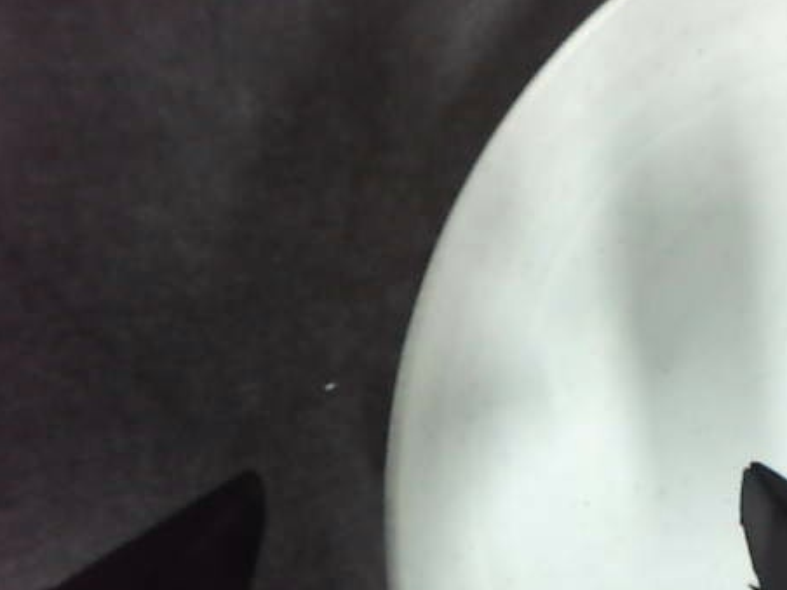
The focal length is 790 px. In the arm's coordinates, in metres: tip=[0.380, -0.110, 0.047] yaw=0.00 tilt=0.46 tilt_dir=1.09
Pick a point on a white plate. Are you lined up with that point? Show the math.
White plate: at (772, 230)
Where the gripper would land: (495, 476)
Offset right in the picture ≈ 0.059 m
Offset up in the picture ≈ 0.045 m
Picture right, in the arm's axes = (cos(yaw), sin(yaw)) = (cos(0.00), sin(0.00)) = (1.000, 0.000)
Picture up, in the arm's axes = (-sin(yaw), cos(yaw)) = (0.000, 1.000)
Move = offset right * picture right + offset up * picture up = 0.059 * (1.000, 0.000) + 0.045 * (0.000, 1.000) = (0.059, 0.045) m
New position = tip + move = (0.380, -0.110) + (0.059, 0.045) = (0.439, -0.065) m
Distance to move = sqrt(0.059^2 + 0.045^2) = 0.074 m
Lined up (within 0.02 m)? 0.074 >= 0.02, so no
